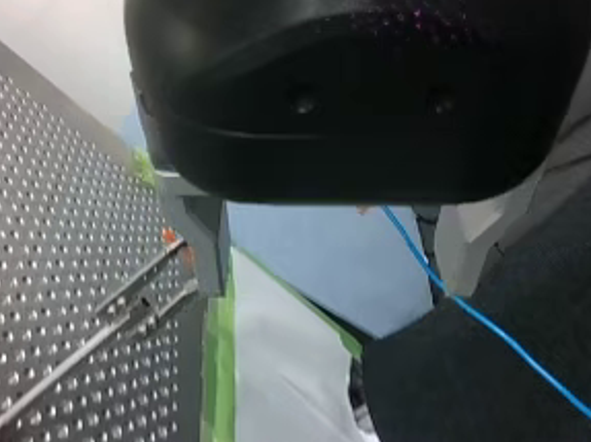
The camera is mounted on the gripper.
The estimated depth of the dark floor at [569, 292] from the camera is 77 centimeters.
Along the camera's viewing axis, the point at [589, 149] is 117 centimeters out.
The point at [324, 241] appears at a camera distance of 103 centimeters.
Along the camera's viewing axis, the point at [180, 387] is 51 centimeters out.
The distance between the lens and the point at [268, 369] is 67 centimeters.
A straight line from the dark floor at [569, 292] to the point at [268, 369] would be 39 centimeters long.
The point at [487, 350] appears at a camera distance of 80 centimeters.
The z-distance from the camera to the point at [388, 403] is 84 centimeters.
